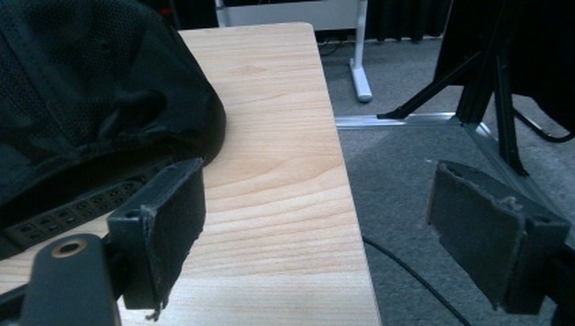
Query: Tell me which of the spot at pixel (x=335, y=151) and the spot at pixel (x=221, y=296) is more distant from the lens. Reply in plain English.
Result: the spot at pixel (x=335, y=151)
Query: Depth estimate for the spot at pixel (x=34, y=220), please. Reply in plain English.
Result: It's 153 mm away.
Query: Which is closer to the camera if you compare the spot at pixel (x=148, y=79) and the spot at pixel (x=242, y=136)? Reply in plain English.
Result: The spot at pixel (x=148, y=79), I think.
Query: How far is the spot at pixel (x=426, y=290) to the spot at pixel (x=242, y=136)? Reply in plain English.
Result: Roughly 737 mm in a straight line.
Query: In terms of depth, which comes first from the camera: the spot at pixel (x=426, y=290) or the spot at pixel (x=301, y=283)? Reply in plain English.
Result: It's the spot at pixel (x=301, y=283).
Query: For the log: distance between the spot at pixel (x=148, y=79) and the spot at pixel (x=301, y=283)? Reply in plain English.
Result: It's about 140 mm.
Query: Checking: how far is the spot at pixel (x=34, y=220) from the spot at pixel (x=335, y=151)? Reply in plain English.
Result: 181 mm
